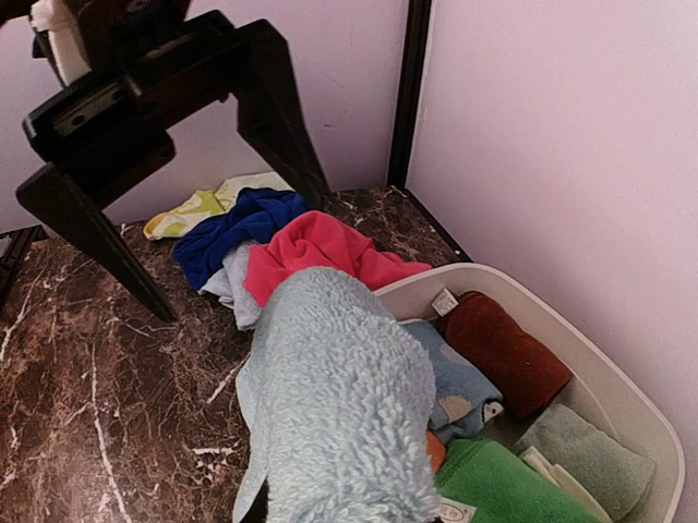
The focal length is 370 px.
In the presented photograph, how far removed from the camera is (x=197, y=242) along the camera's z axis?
18.55 inches

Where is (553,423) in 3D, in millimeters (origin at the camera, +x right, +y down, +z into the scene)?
(201, 151, 289)

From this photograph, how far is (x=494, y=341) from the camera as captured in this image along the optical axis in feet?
1.169

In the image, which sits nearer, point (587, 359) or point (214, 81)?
point (214, 81)

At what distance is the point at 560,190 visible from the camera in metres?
0.382

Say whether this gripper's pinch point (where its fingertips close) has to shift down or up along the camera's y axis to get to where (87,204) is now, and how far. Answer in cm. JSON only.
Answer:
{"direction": "up", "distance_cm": 7.4}

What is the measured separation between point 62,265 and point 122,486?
0.379 m

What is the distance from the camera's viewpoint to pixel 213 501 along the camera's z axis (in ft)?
0.221

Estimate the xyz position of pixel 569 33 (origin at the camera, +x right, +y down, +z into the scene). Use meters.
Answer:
(0.258, -0.256, 0.307)

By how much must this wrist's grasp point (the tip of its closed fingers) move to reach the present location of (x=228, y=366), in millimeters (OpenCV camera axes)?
(-119, 61, 288)

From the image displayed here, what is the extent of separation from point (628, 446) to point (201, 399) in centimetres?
45.1

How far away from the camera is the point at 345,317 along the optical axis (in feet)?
0.402

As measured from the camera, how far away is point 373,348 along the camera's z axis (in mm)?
106

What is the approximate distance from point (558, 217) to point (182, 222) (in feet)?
1.759

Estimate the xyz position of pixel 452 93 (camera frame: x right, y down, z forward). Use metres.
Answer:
(0.182, -0.272, 0.541)

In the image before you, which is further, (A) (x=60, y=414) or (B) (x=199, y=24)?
(A) (x=60, y=414)

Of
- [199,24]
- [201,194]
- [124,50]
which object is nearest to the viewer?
[124,50]

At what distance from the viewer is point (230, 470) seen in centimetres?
8.1

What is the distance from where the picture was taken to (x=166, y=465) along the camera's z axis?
0.943 ft

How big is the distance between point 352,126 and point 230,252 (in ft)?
1.204

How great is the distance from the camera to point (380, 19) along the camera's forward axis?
0.546m

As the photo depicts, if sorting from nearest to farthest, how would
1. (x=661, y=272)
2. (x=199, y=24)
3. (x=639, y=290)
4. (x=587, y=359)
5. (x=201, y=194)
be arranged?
(x=199, y=24), (x=661, y=272), (x=639, y=290), (x=587, y=359), (x=201, y=194)

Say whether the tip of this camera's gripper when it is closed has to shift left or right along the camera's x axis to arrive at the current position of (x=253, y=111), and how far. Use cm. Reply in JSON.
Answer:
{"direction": "left", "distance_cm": 4.2}

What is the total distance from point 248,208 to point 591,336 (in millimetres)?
461

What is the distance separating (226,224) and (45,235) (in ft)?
1.387

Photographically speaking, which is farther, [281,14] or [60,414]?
[281,14]

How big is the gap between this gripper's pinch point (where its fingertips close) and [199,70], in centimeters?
14.7
